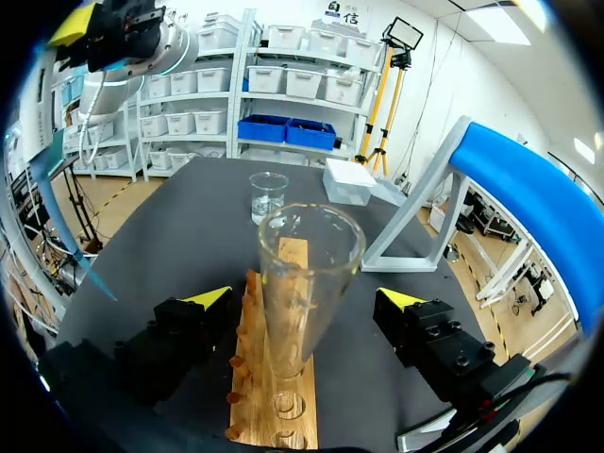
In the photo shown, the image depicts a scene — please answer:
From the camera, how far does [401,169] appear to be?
2338 mm

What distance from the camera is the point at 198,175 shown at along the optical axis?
1.584ft

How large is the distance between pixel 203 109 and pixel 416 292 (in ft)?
7.97

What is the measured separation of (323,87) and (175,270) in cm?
177.2

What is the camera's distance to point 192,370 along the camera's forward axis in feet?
0.46

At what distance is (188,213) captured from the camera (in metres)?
0.35

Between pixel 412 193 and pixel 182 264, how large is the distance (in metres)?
0.35

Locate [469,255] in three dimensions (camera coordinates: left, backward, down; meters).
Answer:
(-1.859, -1.675, 0.397)

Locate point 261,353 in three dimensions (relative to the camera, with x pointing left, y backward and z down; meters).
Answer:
(0.045, -0.167, 0.136)

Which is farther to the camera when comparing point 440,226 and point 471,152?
point 440,226

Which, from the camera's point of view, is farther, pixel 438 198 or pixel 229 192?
pixel 438 198

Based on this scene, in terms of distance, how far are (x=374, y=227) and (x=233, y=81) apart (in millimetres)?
1661

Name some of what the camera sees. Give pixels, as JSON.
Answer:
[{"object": "glass test tube", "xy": [305, 273]}, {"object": "beaker", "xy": [269, 197]}, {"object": "rack", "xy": [273, 402]}]

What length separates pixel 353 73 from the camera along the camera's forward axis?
1138mm

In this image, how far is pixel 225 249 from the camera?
296mm

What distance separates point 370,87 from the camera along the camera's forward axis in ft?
5.17

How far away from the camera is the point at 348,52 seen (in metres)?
1.18

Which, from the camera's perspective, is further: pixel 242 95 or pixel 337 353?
pixel 242 95
